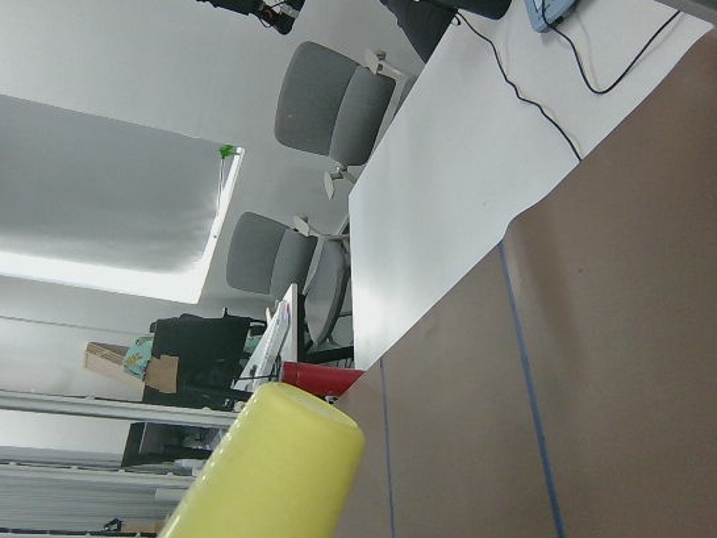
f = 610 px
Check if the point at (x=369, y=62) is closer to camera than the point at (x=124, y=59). Yep.
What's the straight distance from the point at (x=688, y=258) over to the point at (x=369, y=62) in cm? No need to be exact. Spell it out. One hundred ninety-three centimetres.
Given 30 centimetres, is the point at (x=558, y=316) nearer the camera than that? Nope.
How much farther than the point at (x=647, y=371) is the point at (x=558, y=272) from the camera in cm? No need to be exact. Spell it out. Fourteen centimetres.
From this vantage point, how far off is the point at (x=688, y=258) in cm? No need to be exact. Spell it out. Fifty-two centimetres.
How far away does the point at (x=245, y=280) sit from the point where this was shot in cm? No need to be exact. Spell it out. Three hundred twenty-two centimetres.
